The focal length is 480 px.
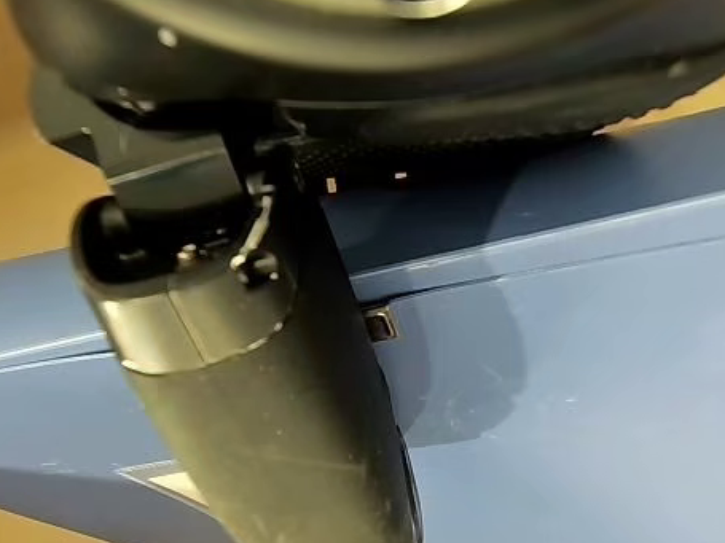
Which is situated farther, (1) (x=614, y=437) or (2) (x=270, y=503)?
(1) (x=614, y=437)

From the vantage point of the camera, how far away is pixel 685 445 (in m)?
0.104

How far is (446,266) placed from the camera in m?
0.085

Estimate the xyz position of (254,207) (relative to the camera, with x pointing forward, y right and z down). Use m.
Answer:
(0.060, -0.013, -0.008)

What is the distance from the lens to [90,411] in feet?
0.372

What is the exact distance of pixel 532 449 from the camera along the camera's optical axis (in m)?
0.112

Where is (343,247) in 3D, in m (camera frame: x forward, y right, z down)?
(0.092, -0.004, -0.005)

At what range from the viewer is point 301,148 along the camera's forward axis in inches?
2.76

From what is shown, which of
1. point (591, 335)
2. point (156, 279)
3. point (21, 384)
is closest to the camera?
point (156, 279)

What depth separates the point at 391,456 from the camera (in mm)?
75

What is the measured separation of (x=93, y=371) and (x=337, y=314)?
0.071 metres

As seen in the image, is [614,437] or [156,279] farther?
[614,437]

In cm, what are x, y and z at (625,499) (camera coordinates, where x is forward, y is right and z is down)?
(11.7, 6.6, 5.7)

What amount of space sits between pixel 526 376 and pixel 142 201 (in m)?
0.078

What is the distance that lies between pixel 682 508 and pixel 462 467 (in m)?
0.057

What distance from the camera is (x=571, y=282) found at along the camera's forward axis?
8.5cm

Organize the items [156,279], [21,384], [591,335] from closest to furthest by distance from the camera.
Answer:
[156,279]
[591,335]
[21,384]

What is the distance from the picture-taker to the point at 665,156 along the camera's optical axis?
87 millimetres

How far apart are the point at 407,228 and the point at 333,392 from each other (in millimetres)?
39

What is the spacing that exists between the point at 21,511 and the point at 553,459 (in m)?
0.154

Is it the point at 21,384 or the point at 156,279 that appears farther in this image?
the point at 21,384

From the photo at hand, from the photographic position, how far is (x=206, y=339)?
0.191ft

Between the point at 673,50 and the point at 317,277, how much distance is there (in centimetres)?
4.8
